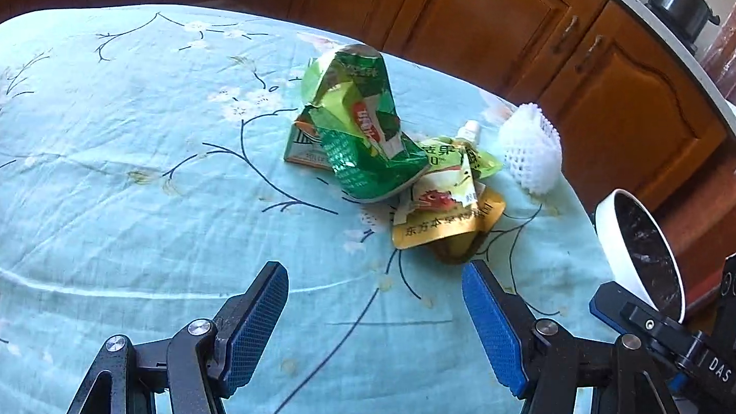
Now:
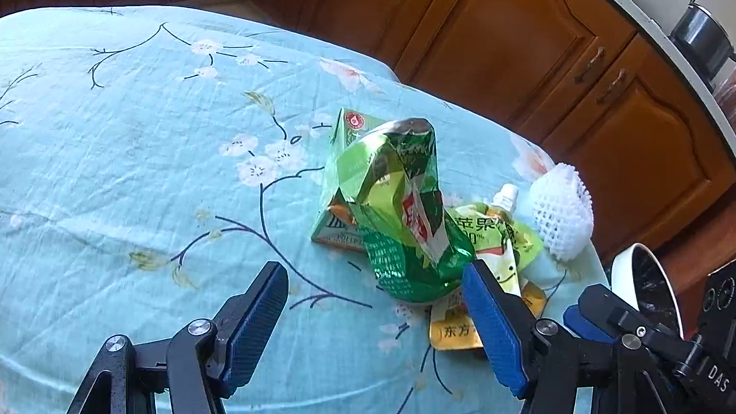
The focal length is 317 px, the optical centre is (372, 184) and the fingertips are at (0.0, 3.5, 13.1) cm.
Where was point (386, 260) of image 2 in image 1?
[341, 155]
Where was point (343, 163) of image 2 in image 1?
[304, 83]
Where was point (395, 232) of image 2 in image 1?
[346, 128]
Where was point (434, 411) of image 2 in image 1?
[402, 314]
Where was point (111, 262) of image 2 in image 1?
[111, 180]
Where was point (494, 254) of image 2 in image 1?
[454, 170]
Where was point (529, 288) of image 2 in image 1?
[487, 194]
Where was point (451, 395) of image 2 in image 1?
[420, 301]
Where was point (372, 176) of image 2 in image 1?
[324, 84]
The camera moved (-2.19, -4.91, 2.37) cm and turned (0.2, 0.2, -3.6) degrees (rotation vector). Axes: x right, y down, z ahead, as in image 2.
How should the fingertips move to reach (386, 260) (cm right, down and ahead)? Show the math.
In image 1: (341, 155)
Lens distortion: small
Without the rotation = (341, 155) rotated by (-0.2, -0.2, 3.6) degrees = (342, 154)
Disparity in y = 154 - 260 = -106 px
Pixels from centre = 154 - 184 = -30 px
Depth = (focal length * move down - pixels from centre * move ahead) / disparity = (317 * (-4.91) - (-30) * 2.37) / (-106) = (-1556.47 - (-71.1)) / (-106) = -1485.37 / (-106) = 14.0 cm
Right of the camera = (x - centre x) * depth / focal length = (386 - 372) * 14.0 / 317 = 0.6 cm
Down from the camera = (y - centre y) * depth / focal length = (260 - 184) * 14.0 / 317 = 3.4 cm
Offset = (right, down, depth) - fingertips = (0.6, 3.4, 14.0) - (0.0, 3.5, 13.1) = (0.6, -0.1, 0.9) cm
Between the fingers? maybe
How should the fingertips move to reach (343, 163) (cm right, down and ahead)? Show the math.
In image 1: (304, 83)
Lens distortion: too large to triangulate
Depth by eye: about 14.0 cm
Right of the camera = (x - centre x) * depth / focal length = (343 - 372) * 14.0 / 317 = -1.3 cm
Down from the camera = (y - centre y) * depth / focal length = (163 - 184) * 14.0 / 317 = -0.9 cm
Offset = (right, down, depth) - fingertips = (-1.3, -0.9, 14.0) - (0.0, 3.5, 13.1) = (-1.3, -4.4, 0.9) cm
Between the fingers? no
